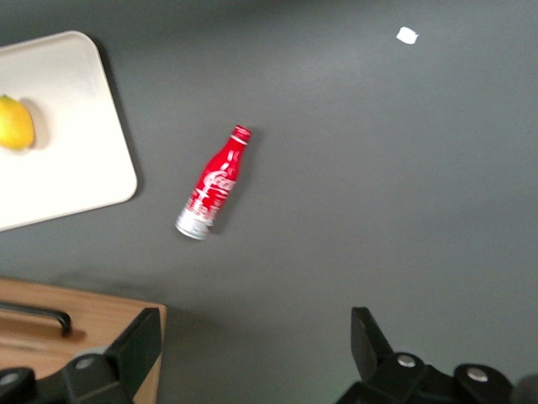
Q: Measured side to side, is the bottle at pixel (219, 176) larger than 10 cm?
A: no
Q: How long is the bottle at pixel (219, 176) please (cm)?
A: The real-world length of the bottle at pixel (219, 176) comes to approximately 18.5 cm.
